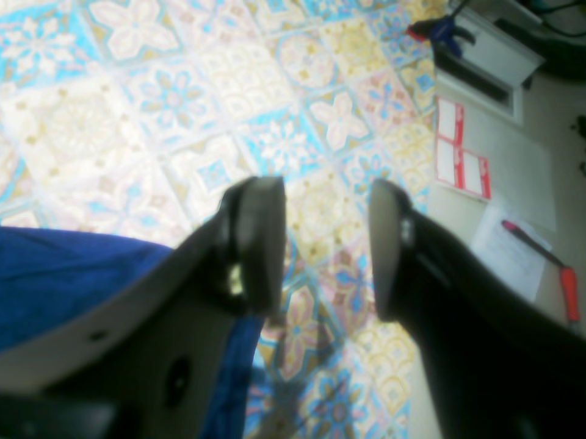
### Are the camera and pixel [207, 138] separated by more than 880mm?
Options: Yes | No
No

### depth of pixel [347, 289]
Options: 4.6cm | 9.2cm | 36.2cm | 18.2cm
36.2cm

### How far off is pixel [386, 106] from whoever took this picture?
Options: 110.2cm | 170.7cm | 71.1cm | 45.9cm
45.9cm

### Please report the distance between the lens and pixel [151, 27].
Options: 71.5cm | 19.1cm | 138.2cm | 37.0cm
37.0cm

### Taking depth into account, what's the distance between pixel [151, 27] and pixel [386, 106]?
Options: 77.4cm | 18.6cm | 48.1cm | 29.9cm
29.9cm

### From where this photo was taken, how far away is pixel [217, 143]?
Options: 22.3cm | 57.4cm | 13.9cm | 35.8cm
35.8cm

